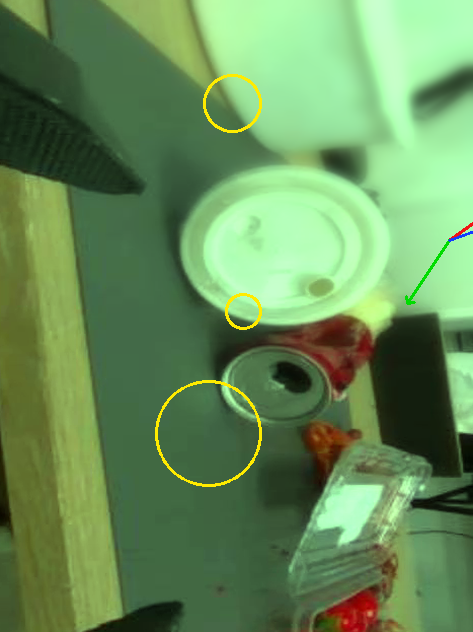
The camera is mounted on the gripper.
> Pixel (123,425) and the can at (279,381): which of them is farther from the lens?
The can at (279,381).
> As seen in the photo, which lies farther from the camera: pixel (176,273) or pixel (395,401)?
Pixel (395,401).
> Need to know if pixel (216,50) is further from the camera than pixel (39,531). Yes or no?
Yes.
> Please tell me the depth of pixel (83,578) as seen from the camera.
18.6 cm.
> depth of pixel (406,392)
70.0 cm.
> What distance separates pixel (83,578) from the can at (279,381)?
15.4 cm.
